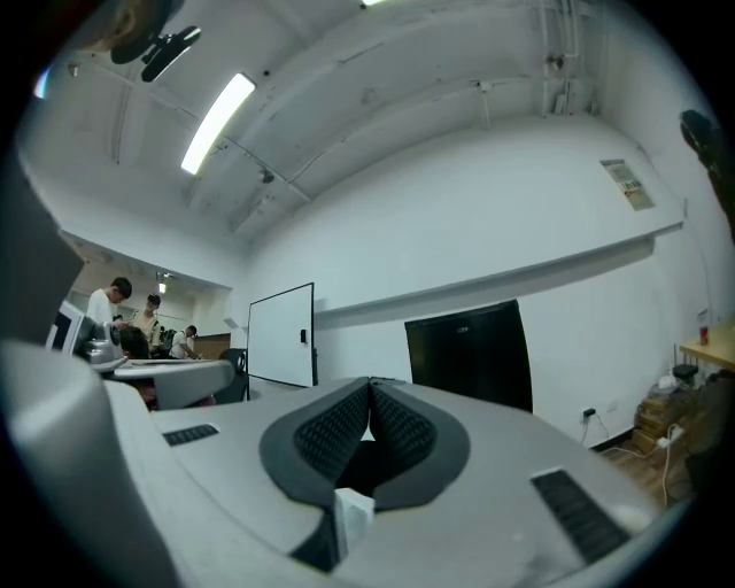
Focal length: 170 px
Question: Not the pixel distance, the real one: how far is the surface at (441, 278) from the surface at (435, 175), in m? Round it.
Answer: Roughly 0.9 meters in a straight line.

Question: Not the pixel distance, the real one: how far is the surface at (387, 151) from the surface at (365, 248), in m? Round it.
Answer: Roughly 1.1 meters in a straight line.

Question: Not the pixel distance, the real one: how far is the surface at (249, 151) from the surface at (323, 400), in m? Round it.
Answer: Roughly 2.4 meters in a straight line.

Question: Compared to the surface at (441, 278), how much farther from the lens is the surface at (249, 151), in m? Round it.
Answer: The surface at (249, 151) sits 0.3 meters further back.

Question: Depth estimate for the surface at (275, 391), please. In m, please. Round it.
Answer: It's about 1.8 meters away.

